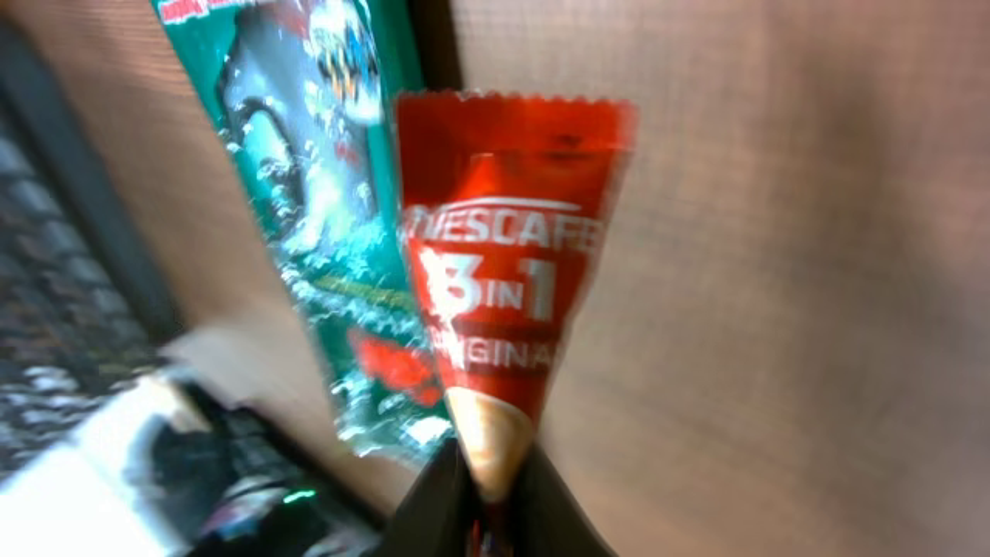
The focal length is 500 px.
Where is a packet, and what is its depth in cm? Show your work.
Location: (511, 160)
Edge pixels: (500, 505), (514, 97)
Span in pixels = √((514 − 500)² + (505 − 97)²) = 408 px
True span ≈ 6.1 cm
Distance from the camera = focal length × true span / span in pixels = 500 × 6.1 / 408 = 7.5 cm
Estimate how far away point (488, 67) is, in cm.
13.2
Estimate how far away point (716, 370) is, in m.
0.137
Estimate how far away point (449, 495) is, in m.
0.069
